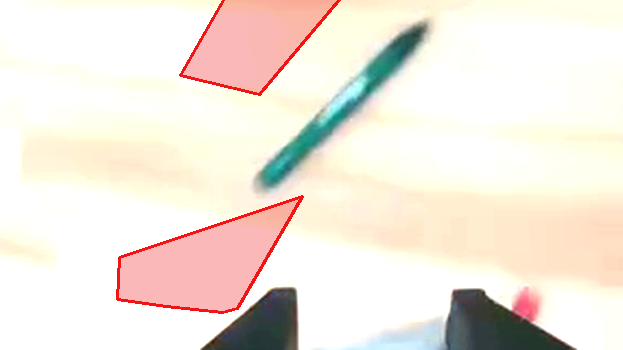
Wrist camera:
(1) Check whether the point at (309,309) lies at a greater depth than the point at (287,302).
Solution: Yes.
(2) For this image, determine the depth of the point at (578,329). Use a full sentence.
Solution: The range from the camera to the point at (578,329) is 24 centimetres.
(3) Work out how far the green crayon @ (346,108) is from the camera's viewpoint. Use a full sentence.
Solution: The picture puts the green crayon @ (346,108) at a depth of 26 centimetres.
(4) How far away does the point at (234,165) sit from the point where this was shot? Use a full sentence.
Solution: The camera is separated from the point at (234,165) by 29 centimetres.
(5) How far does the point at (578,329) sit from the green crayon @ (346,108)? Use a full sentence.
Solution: The Euclidean distance from the green crayon @ (346,108) to the point at (578,329) measures 11 centimetres.
